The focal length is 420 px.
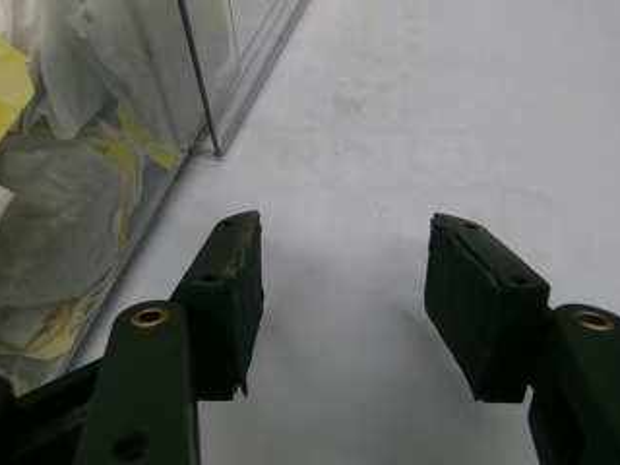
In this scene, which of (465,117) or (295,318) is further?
(465,117)

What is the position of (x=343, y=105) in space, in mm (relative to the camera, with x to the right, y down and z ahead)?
(13, -49, 163)

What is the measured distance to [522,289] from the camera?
0.068 meters

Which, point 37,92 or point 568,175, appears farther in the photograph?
point 568,175

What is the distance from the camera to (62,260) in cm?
9.7

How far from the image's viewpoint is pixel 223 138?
5.98 inches

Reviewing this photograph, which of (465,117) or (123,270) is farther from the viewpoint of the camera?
(465,117)

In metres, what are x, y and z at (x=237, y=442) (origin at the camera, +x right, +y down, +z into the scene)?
(-0.017, 0.049, 0.098)

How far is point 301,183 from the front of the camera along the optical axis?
0.142 metres

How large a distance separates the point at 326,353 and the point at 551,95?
5.43 inches

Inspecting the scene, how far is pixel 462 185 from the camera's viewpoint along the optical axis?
14.1cm

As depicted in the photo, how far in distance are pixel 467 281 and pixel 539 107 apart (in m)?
0.116

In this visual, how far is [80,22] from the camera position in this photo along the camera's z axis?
0.085 metres

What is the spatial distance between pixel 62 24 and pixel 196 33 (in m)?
0.036

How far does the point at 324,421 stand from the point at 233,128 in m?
0.105

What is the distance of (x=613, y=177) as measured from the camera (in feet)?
0.469

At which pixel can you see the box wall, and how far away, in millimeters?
(223, 72), 148 millimeters

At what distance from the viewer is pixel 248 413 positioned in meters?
0.102
